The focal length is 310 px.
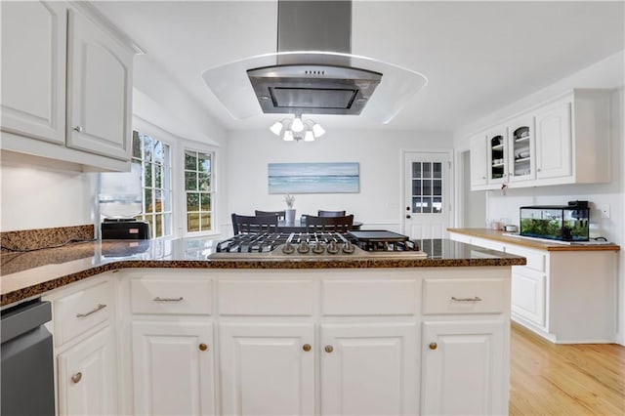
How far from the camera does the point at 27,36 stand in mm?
1245

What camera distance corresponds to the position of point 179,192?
4.16 m

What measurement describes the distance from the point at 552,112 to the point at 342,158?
9.53 feet

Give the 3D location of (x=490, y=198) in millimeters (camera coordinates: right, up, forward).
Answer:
(2444, 127, 4238)

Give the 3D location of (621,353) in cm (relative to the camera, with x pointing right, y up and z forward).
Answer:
(242, -113, 242)

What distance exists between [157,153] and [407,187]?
379 cm

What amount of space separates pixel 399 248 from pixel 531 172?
2.40 metres

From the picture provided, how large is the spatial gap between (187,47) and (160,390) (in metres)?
2.30

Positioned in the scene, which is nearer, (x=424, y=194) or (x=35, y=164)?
(x=35, y=164)

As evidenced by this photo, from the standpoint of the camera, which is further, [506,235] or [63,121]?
[506,235]

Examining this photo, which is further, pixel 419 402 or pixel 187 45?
pixel 187 45

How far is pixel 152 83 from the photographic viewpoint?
265cm

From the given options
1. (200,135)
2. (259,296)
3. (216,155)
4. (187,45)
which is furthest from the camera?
(216,155)

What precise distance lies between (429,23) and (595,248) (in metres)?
2.24

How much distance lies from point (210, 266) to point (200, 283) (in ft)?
0.30

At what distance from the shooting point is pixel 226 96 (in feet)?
5.16

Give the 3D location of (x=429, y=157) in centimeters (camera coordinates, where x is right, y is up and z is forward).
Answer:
(199, 86, 526)

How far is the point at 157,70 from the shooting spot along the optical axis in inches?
107

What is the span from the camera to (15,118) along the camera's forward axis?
1.18m

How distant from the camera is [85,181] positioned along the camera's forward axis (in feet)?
6.73

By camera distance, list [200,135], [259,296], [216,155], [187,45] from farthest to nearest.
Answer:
[216,155] > [200,135] > [187,45] > [259,296]

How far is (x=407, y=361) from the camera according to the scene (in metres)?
1.32

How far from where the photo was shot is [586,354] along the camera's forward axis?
7.86 ft
